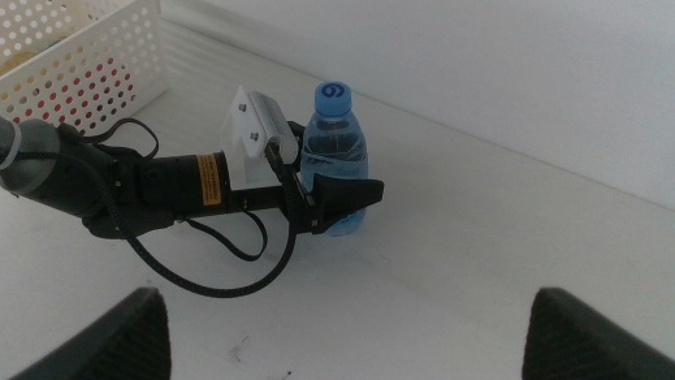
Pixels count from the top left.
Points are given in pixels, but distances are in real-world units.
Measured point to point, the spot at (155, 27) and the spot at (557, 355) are sixty-six centimetres apart.
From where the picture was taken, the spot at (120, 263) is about fifty-eight centimetres away.
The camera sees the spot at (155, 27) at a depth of sixty-eight centimetres.
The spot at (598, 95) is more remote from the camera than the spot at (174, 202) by twelve centimetres.
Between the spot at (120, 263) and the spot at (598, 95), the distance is fifty centimetres.
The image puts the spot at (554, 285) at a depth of fifty-seven centimetres.
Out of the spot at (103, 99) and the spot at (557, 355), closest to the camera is the spot at (557, 355).
